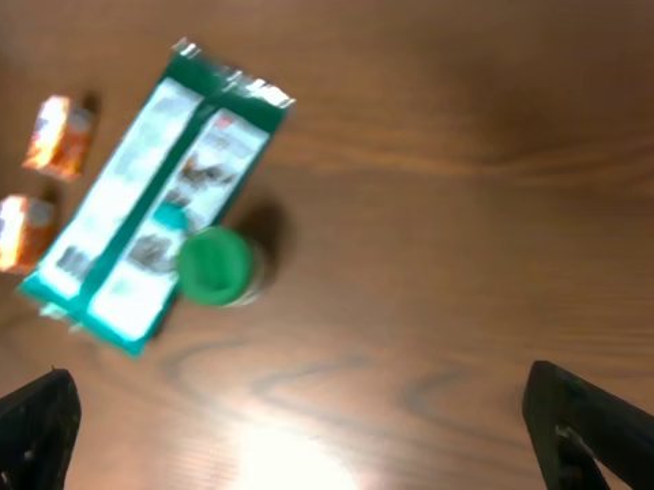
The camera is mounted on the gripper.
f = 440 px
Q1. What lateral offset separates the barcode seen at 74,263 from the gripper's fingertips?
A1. 22.0 cm to the left.

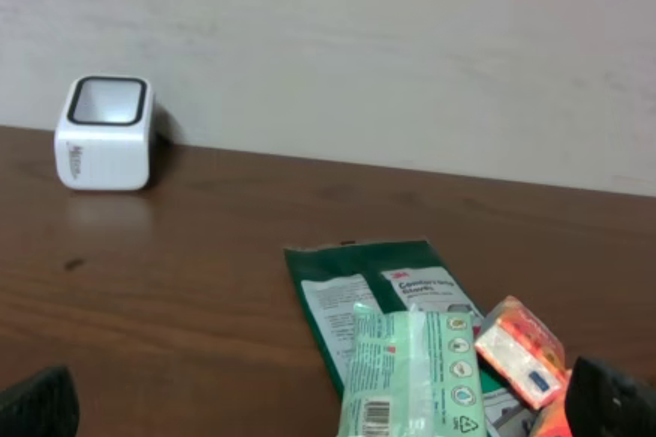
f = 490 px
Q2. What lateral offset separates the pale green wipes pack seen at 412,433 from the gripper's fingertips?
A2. 4.9 cm to the right.

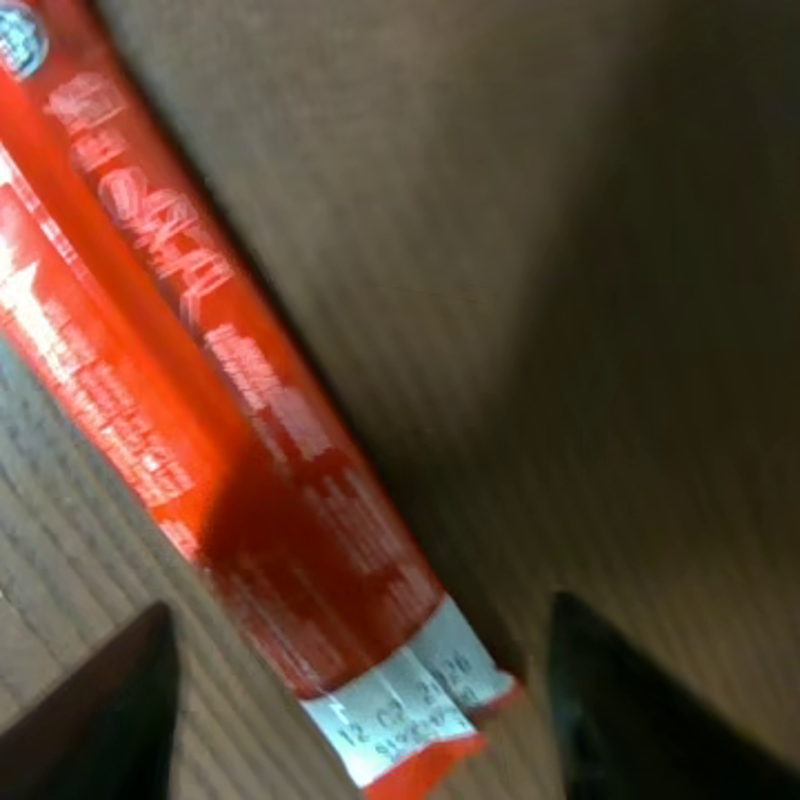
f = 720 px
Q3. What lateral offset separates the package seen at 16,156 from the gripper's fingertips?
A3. 3.8 cm to the left.

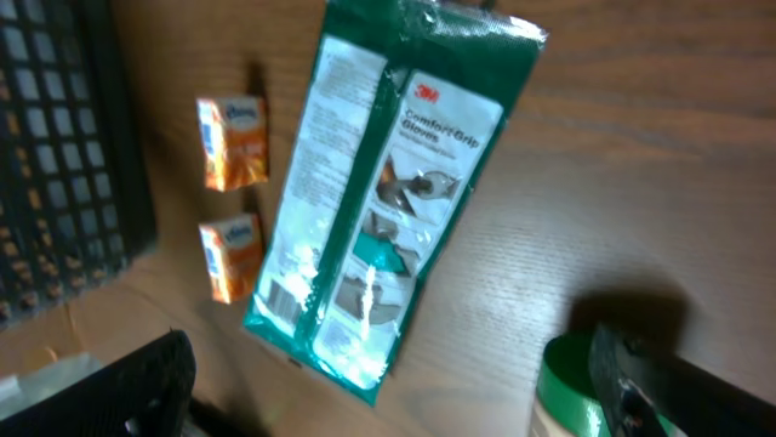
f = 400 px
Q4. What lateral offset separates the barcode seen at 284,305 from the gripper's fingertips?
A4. 8.6 cm to the left.

